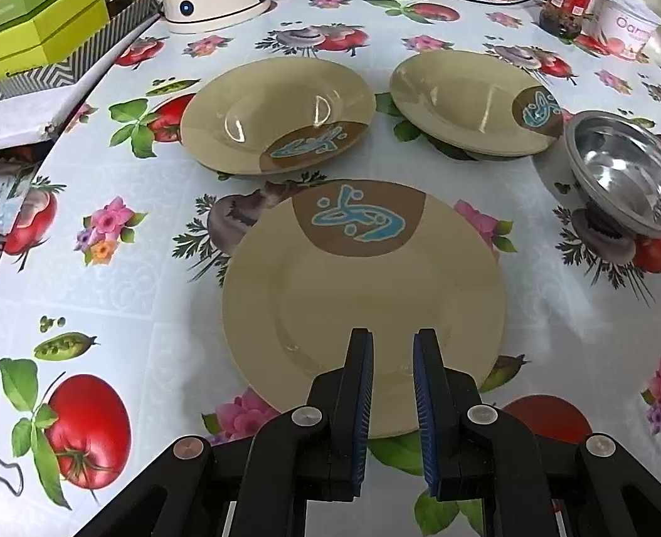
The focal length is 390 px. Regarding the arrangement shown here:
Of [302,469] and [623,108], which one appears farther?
[623,108]

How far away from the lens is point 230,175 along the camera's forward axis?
0.26 meters

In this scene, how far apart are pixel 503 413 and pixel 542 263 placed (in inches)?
6.73

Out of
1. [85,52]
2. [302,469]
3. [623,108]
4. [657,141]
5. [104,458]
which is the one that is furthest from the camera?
[85,52]

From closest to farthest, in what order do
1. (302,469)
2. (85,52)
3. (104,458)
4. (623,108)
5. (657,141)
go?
(302,469) → (104,458) → (657,141) → (623,108) → (85,52)

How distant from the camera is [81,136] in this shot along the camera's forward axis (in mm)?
294

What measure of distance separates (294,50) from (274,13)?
0.12m

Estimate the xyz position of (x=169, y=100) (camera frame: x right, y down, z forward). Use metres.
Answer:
(-0.154, -0.150, 0.312)

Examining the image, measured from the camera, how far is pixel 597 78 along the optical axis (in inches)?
13.39

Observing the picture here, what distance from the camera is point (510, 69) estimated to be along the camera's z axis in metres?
0.30

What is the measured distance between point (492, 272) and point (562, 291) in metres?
0.05

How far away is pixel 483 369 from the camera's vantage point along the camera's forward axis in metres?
0.17

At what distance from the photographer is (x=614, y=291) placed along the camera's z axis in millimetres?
201

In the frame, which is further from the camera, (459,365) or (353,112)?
(353,112)

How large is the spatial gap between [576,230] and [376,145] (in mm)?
157

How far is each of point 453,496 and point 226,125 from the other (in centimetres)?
27.9

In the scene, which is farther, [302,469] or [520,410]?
[520,410]

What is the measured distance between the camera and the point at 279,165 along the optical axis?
0.774 feet

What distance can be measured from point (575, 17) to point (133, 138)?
0.55 meters

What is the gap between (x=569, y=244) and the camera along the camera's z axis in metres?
0.22

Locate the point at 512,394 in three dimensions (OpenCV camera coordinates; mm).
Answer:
(92, 67, 177)

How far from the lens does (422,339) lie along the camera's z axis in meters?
0.11

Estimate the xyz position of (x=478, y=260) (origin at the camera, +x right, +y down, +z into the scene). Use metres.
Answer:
(0.082, -0.004, 0.205)
